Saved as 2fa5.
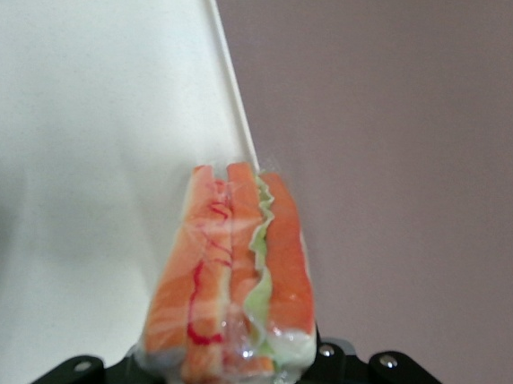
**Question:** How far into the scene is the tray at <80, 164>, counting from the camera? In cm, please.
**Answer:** 20.6 cm

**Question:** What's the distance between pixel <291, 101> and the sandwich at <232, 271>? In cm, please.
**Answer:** 15.5 cm

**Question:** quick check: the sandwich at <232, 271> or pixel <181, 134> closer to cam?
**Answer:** the sandwich at <232, 271>

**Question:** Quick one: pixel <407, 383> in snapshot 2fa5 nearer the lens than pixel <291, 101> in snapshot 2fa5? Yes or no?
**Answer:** yes

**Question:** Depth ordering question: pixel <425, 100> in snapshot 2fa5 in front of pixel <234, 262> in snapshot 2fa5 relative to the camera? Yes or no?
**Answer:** no

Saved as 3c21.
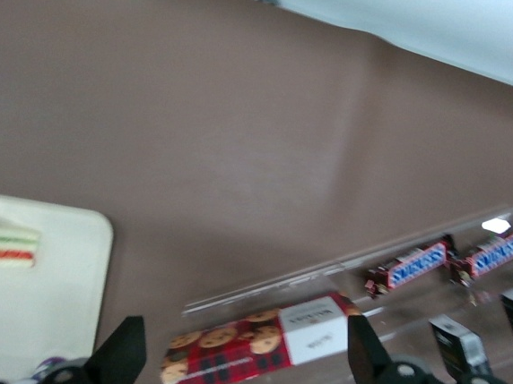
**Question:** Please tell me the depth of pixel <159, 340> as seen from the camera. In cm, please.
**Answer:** 49.0 cm

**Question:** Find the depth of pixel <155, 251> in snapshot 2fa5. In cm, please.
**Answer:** 21.4 cm

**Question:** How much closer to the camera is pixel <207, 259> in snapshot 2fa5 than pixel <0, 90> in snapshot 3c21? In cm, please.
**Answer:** 37.8 cm

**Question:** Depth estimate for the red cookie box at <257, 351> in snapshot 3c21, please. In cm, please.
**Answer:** 38.6 cm

